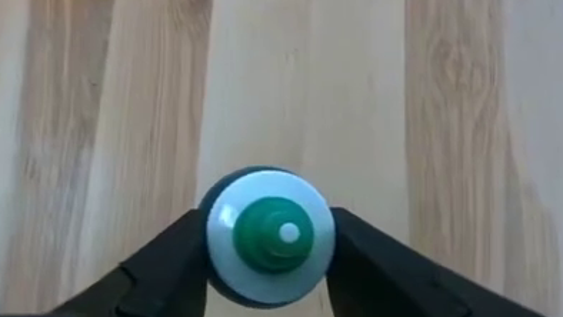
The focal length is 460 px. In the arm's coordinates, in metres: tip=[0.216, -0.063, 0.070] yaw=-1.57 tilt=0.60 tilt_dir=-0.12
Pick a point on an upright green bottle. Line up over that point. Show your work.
Upright green bottle: pixel (269, 237)
Where the gripper would land: (270, 232)
Offset right in the picture ≈ -0.003 m
Offset up in the picture ≈ -0.003 m
Picture right, in the arm's axes = (cos(yaw), sin(yaw)) = (cos(-1.57), sin(-1.57)) = (0.001, -1.000)
Picture up, in the arm's axes = (-sin(yaw), cos(yaw)) = (1.000, 0.001)
Move = offset right × picture right + offset up × picture up = -0.003 × (0.001, -1.000) + (-0.003) × (1.000, 0.001) = (-0.003, 0.003) m
Target = tip + move = (0.216, -0.063) + (-0.003, 0.003) = (0.213, -0.060) m
Length of the move = √((-0.003)² + 0.003²) = 0.004 m
Lined up to begin with (within 0.02 m)? 0.004 < 0.02, so yes
